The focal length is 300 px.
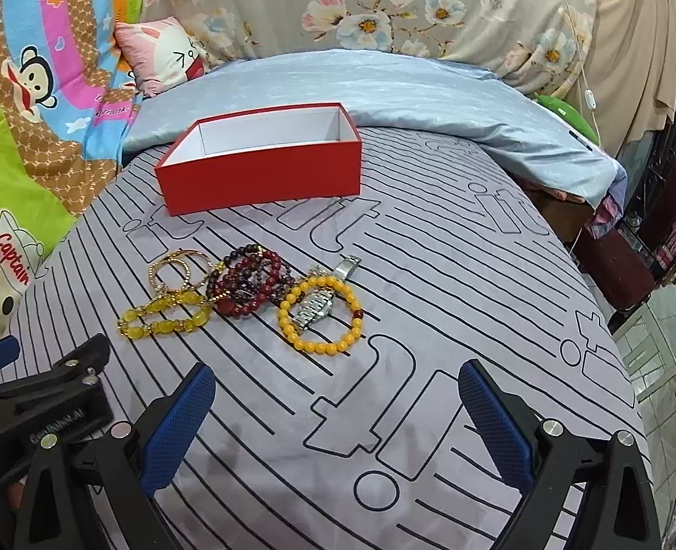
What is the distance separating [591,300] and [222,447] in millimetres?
349

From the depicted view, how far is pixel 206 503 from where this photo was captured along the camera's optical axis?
12.6 cm

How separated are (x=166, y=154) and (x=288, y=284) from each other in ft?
0.791

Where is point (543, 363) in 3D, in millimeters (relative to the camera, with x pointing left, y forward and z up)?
(-161, 188, -68)

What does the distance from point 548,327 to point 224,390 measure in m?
0.260

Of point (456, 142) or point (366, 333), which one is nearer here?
point (366, 333)

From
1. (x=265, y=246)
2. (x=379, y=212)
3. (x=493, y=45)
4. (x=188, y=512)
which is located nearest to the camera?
(x=188, y=512)

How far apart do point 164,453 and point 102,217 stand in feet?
1.345

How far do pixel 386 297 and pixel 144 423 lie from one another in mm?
198

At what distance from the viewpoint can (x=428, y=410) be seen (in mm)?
172

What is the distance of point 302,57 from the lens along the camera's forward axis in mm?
956

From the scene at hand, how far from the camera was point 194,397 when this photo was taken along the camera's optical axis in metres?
0.090

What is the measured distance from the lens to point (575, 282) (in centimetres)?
24.6

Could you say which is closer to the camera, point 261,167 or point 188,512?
point 188,512

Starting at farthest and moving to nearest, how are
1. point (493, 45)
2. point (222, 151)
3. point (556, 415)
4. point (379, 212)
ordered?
1. point (493, 45)
2. point (222, 151)
3. point (379, 212)
4. point (556, 415)

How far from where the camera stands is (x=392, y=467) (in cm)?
14.7

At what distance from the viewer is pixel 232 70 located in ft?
2.921

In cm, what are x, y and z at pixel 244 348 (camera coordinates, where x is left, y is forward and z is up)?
(6.7, 20.6, -5.3)

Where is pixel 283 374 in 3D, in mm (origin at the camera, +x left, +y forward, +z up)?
(36, 192, -66)

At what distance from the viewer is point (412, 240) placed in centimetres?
28.4

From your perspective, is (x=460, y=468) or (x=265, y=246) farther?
(x=265, y=246)

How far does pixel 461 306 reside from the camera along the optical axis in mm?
229

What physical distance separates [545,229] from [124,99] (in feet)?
3.144
